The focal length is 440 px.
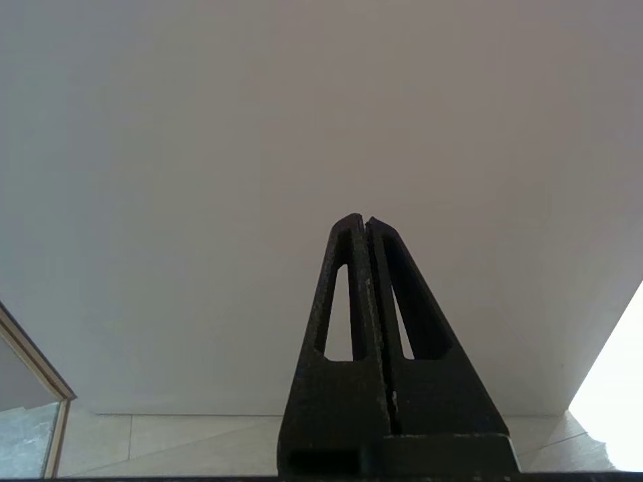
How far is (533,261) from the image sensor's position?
0.554 metres

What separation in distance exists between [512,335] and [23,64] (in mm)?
696

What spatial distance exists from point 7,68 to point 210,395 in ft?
2.022

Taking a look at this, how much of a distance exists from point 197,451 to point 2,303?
0.435 meters

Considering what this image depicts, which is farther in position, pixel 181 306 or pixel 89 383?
pixel 89 383

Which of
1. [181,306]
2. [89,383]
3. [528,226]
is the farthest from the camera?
[89,383]

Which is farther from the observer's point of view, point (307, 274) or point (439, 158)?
point (307, 274)

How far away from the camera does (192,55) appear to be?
1.341ft

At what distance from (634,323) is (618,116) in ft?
2.543

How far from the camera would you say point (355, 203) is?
1.680 ft

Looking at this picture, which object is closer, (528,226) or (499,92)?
(499,92)

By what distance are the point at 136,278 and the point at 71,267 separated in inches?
3.59

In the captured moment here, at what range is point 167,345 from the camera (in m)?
0.718

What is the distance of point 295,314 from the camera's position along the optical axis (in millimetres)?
650

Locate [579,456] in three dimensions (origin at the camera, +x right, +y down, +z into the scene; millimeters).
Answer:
(483, 405, 795)

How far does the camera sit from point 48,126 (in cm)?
46.4

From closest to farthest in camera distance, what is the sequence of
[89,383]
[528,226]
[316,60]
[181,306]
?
[316,60], [528,226], [181,306], [89,383]

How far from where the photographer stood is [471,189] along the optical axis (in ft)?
1.606

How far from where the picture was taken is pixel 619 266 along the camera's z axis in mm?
550

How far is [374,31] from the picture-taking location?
387mm

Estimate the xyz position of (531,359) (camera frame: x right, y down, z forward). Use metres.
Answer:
(0.336, 0.190, 0.686)

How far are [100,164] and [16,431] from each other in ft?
2.416

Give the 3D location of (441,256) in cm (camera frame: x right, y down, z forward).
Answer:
(15.3, 2.2, 55.8)
